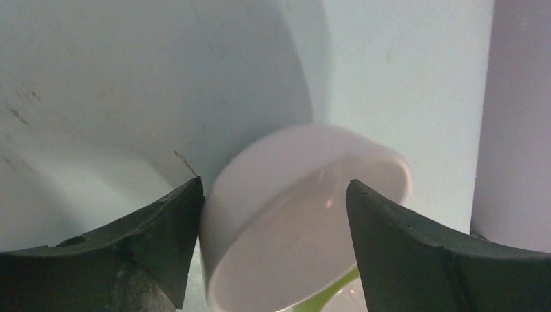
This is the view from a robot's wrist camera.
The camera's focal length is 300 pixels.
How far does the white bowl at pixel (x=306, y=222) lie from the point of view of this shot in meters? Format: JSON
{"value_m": 0.174}

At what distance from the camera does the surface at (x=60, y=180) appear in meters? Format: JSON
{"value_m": 0.127}

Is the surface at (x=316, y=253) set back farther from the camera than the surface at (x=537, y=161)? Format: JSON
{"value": false}

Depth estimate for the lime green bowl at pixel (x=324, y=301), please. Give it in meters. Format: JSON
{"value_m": 0.205}

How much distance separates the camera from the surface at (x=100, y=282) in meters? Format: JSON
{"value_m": 0.062}

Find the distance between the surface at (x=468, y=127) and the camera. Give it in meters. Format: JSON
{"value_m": 0.279}

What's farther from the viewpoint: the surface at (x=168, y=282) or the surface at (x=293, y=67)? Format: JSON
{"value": "surface at (x=293, y=67)"}

